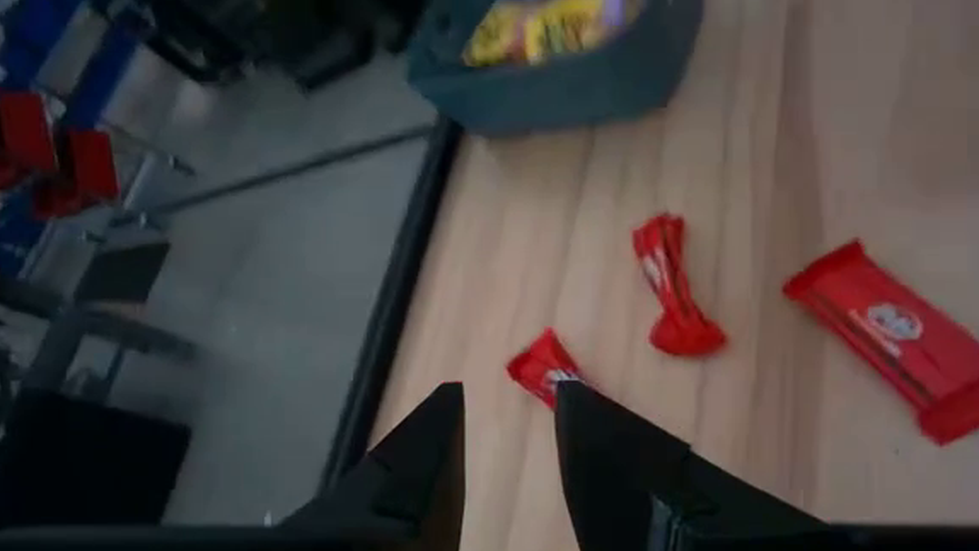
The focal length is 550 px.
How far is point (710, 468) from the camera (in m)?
0.069
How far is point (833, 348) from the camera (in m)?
0.245
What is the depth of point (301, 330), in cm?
203.2
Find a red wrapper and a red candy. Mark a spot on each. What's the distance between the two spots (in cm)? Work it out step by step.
Red wrapper: pixel (920, 348), depth: about 21.9 cm
Red candy: pixel (684, 333), depth: about 27.6 cm
Offset in the image plane: about 7.1 cm
Depth offset = 27.6 - 21.9 = 5.7 cm
Straight-line distance = sqrt(offset in the image plane^2 + depth offset^2) = sqrt(7.1^2 + 5.7^2) = 9.1 cm
